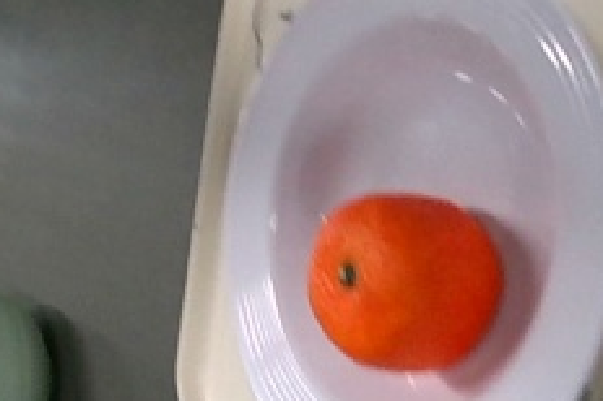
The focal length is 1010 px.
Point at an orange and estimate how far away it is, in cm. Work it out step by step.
Position in the image: (406, 269)
Edge pixels: (309, 270), (500, 294)
Size in the image = sqrt((500 - 309)^2 + (294 - 270)^2) = 193 px
Actual size: about 7.3 cm
Distance = focal length * actual size / size in the image = 1010 * 7.3 / 193 = 38.2 cm
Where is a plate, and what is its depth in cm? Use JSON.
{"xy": [435, 74], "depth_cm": 42.9}
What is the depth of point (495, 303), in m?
0.382
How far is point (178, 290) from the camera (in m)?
0.577
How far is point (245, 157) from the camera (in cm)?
52.7
